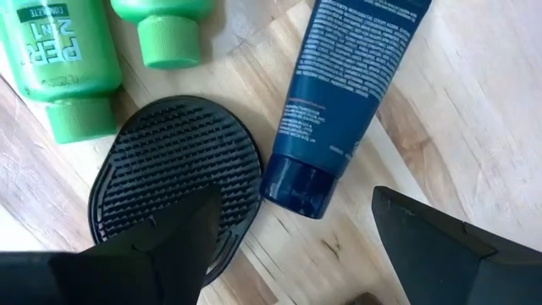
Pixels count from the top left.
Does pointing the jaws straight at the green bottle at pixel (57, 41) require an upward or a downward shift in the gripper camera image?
up
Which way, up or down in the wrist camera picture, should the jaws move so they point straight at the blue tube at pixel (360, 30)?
up
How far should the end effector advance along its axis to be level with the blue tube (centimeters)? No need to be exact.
2
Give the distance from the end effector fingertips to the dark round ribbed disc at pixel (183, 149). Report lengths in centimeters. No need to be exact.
6
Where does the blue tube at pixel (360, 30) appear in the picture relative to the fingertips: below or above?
above
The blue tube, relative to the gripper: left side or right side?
right
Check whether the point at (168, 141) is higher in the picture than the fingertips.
yes
